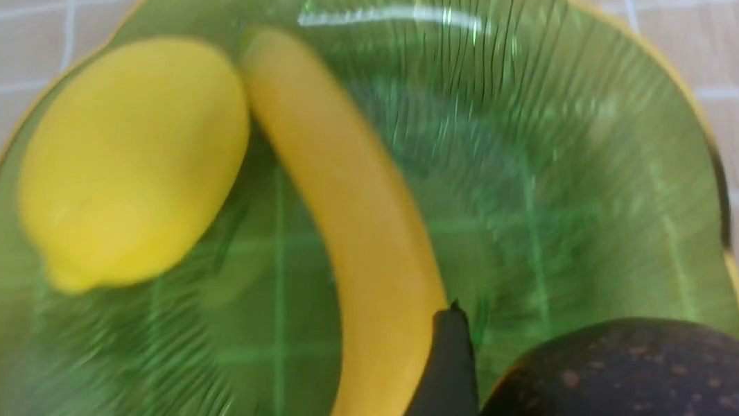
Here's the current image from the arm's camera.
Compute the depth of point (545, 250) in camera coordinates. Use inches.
Depth: 8 inches.
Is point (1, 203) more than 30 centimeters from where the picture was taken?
No.
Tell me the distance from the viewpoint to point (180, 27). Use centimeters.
Roughly 23 centimeters from the viewpoint.
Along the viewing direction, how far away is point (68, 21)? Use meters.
The depth is 0.30 meters.
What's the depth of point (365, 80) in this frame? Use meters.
I'd estimate 0.24 meters.
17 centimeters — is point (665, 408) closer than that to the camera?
Yes.
